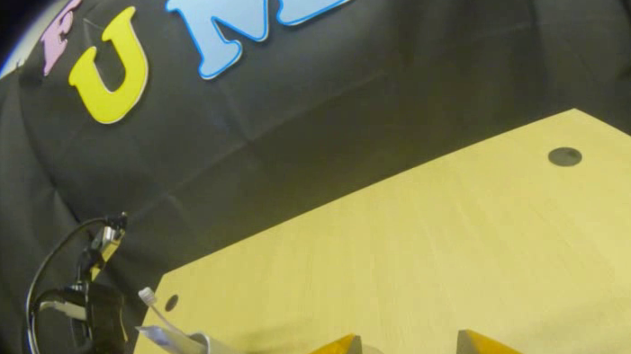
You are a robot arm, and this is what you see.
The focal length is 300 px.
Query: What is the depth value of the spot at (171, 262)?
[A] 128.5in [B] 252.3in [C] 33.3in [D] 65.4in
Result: C
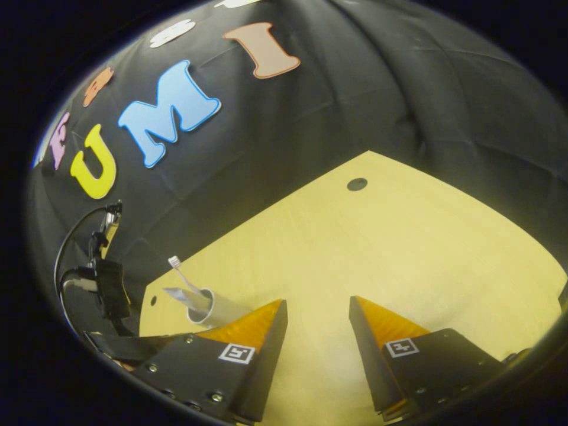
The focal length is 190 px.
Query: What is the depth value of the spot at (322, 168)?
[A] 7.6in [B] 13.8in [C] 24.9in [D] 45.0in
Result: C
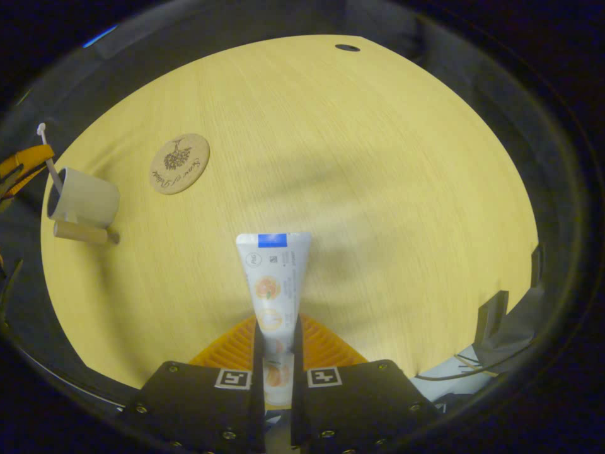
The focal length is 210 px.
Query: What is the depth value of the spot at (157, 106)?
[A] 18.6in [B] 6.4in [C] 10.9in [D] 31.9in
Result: C
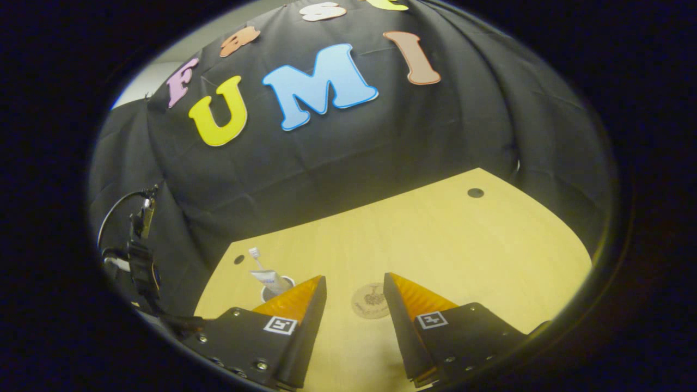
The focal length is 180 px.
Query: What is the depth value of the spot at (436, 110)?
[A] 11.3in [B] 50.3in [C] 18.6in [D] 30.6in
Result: C
